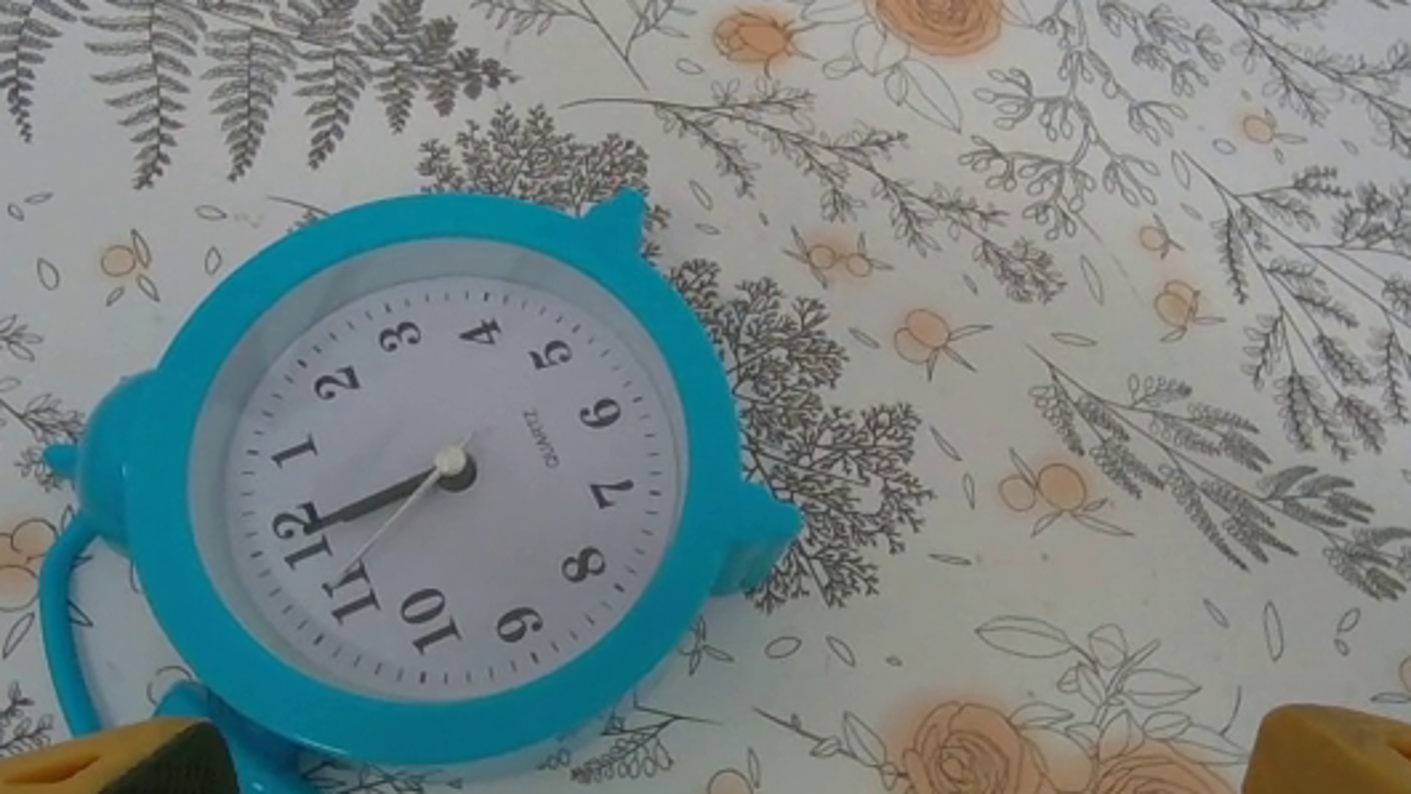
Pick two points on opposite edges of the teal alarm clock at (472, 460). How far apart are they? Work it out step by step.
Actual span ≈ 13.7 cm
Endpoints: (51, 670), (710, 343)
Span in the image = √((710 − 51)² + (670 − 343)²) = 736 px
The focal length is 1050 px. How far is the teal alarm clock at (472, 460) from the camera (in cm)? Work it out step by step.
Depth = focal length × actual span ÷ span in the image = 1050 × 13.7 ÷ 736 = 19.5 cm
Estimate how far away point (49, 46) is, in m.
0.247
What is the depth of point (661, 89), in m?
0.269
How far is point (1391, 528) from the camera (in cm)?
24.8
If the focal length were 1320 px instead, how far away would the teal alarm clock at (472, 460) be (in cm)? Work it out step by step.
Depth = focal length × actual span ÷ span in the image = 1320 × 13.7 ÷ 736 = 24.6 cm
